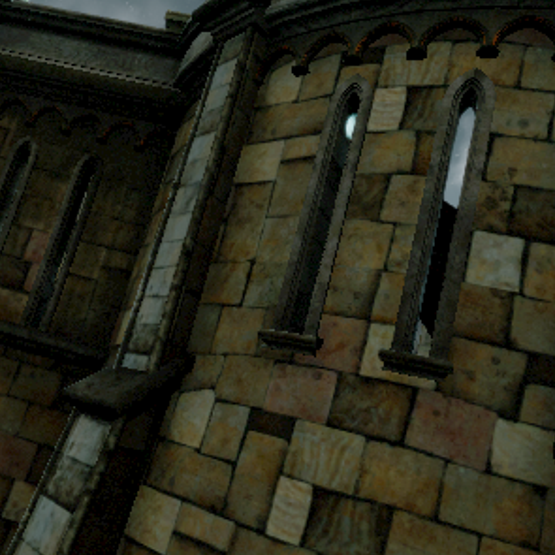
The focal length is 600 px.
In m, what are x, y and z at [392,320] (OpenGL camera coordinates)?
(0.87, -0.34, -4.87)

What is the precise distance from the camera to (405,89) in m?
5.56

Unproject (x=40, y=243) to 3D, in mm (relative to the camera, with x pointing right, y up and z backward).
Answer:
(-3146, 447, -7629)

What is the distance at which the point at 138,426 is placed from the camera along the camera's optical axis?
5.24 metres

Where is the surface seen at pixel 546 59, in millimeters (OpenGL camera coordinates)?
(2189, 1805, -5376)

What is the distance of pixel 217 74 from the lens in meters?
6.64

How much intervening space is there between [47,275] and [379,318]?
463 centimetres

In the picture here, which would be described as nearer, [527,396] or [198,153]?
[527,396]

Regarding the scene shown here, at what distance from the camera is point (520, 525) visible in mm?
4253

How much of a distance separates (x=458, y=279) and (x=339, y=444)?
155cm

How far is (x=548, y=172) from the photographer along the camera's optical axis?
507 centimetres

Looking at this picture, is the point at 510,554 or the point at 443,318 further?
the point at 443,318

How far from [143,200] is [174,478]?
4027 millimetres

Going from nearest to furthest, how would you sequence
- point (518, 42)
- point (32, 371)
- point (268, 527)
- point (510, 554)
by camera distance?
1. point (510, 554)
2. point (268, 527)
3. point (518, 42)
4. point (32, 371)

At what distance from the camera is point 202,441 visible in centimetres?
511

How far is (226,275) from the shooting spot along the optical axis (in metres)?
5.75

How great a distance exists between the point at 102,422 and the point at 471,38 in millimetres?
4666

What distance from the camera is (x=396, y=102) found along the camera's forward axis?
5550 millimetres

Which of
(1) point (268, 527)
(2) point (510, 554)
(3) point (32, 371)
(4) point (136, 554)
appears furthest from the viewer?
(3) point (32, 371)

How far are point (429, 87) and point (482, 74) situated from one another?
0.42 metres

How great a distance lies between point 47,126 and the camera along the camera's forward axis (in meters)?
8.09

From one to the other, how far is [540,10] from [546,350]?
9.49 feet

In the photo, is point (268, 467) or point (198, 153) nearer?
point (268, 467)
